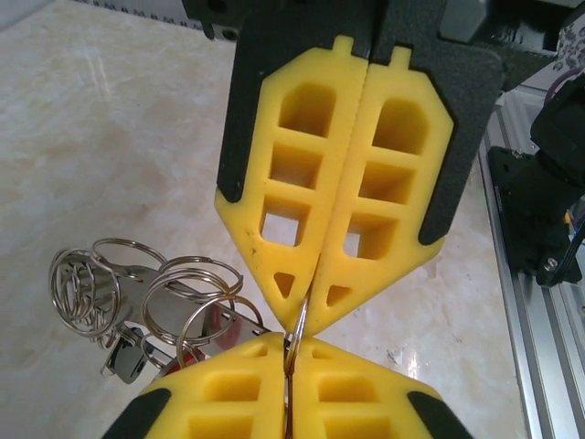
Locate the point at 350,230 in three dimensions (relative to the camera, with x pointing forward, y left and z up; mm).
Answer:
(88, -16, -2)

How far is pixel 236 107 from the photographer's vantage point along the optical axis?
0.240 feet

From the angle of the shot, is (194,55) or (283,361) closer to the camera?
(283,361)

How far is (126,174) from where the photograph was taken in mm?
381

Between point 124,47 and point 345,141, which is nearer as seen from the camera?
point 345,141

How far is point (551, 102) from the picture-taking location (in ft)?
1.099

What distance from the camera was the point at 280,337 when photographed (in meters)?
0.088

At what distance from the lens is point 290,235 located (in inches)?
14.01

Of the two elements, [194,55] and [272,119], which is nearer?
[272,119]

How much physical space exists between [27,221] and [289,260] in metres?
0.346

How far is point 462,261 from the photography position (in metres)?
0.364

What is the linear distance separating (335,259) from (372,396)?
2.8 centimetres

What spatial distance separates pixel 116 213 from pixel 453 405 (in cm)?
33.8

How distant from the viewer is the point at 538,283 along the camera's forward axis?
0.352 meters

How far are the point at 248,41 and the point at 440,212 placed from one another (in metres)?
0.053

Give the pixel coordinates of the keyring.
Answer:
(302, 318)

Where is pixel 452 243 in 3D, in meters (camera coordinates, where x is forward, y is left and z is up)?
(0.376, -0.175, -0.022)

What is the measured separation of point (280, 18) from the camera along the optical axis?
0.069m
